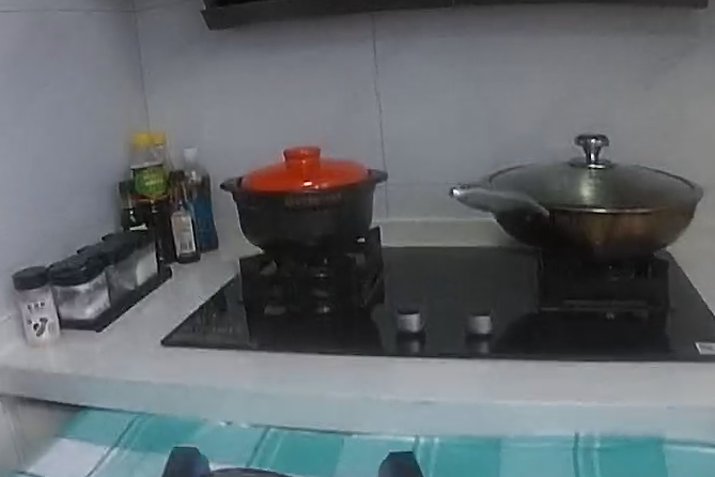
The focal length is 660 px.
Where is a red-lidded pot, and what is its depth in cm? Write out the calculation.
Location: (310, 201)
Opposite edges: (235, 200), (373, 196)
Size in the image = √((373 − 235)² + (200 − 196)²) = 138 px
Physical size ≈ 20.2 cm
Depth = focal length × physical size / size in the image = 660 × 20.2 / 138 = 96.6 cm
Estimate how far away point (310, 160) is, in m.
0.942
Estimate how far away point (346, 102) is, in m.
1.177
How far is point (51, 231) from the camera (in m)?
1.017
